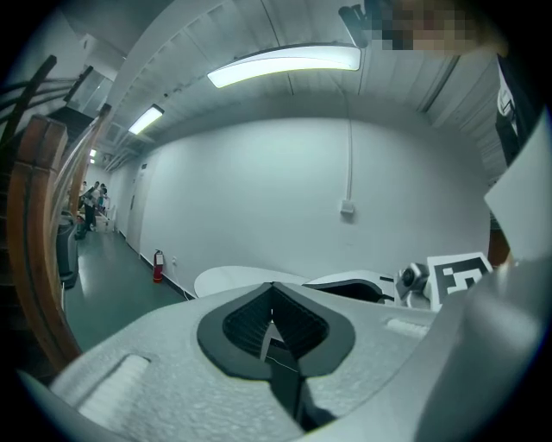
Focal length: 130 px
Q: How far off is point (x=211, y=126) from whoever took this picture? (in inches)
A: 60.9 in
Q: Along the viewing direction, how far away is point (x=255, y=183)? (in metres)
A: 1.205 m
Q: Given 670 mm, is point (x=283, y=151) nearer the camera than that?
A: no
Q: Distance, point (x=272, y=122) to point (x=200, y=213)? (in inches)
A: 51.9 in
